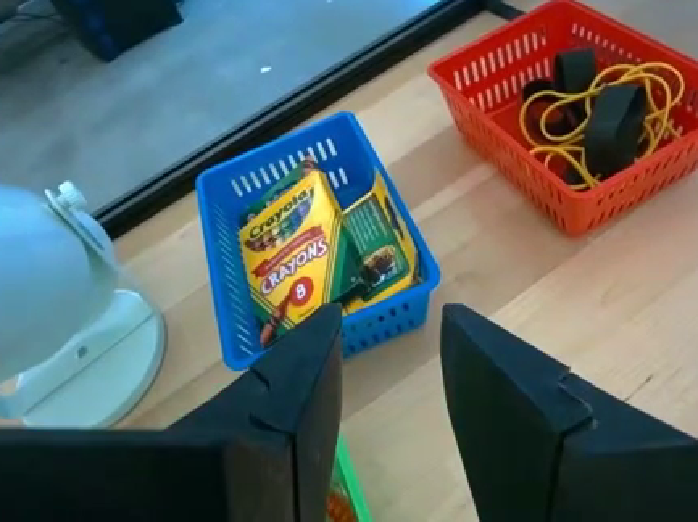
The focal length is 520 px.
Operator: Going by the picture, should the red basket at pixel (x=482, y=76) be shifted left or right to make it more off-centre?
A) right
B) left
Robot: A
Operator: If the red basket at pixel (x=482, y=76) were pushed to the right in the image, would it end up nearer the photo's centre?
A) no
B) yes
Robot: A
